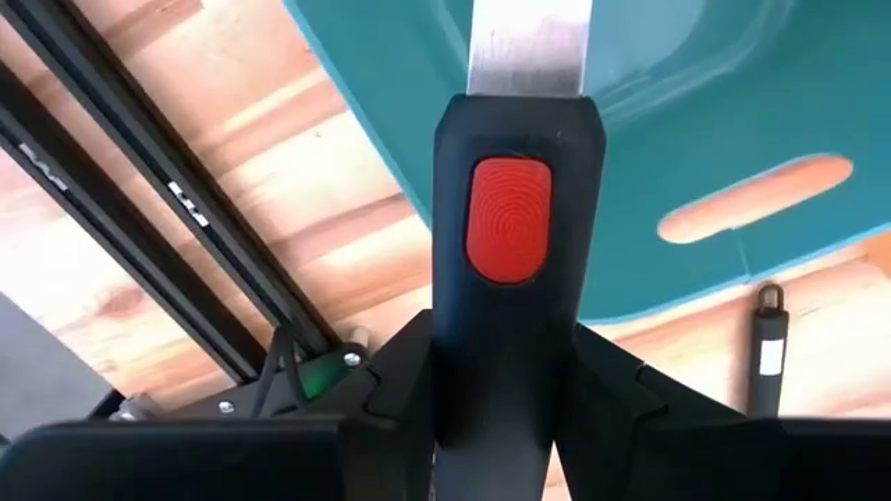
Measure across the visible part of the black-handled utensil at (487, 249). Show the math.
True size ≈ 2.4 cm
Endpoints: (434, 248), (587, 252)
Size in pixels = √((587 − 434)² + (252 − 248)²) = 153 px
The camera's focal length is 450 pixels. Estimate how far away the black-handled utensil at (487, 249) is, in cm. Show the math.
Distance = focal length × true size / size in pixels = 450 × 2.4 / 153 = 7.1 cm
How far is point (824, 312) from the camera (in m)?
0.285
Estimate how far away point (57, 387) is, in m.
1.417
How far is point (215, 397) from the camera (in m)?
0.315
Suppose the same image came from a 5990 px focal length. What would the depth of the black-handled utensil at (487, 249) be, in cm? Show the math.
Distance = focal length × true size / size in pixels = 5990 × 2.4 / 153 = 94.0 cm
